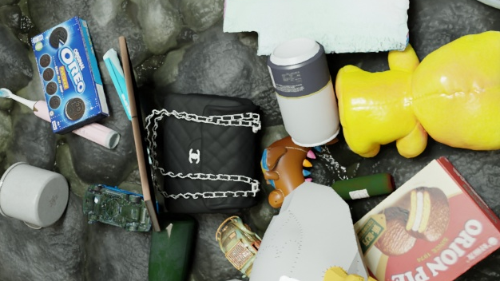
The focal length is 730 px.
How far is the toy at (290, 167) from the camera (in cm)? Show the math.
Edges: (294, 142), (269, 204)
Actual size ≈ 8.1 cm
Apparent size = √((294 - 269)² + (204 - 142)²) = 67 px
Depth = focal length · actual size / apparent size = 730 · 8.1 / 67 = 88.3 cm
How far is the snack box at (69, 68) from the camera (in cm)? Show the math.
Edges: (58, 24), (84, 125)
Actual size ≈ 14.7 cm
Apparent size = √((84 - 58)² + (125 - 24)²) = 104 px
Depth = focal length · actual size / apparent size = 730 · 14.7 / 104 = 103.2 cm
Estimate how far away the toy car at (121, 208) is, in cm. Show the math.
Edges: (83, 202), (149, 215)
Actual size ≈ 9.3 cm
Apparent size = √((149 - 83)² + (215 - 202)²) = 67 px
Depth = focal length · actual size / apparent size = 730 · 9.3 / 67 = 101.3 cm
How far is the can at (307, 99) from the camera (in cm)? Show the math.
Edges: (291, 39), (318, 145)
Actual size ≈ 12.5 cm
Apparent size = √((318 - 291)² + (145 - 39)²) = 109 px
Depth = focal length · actual size / apparent size = 730 · 12.5 / 109 = 83.7 cm
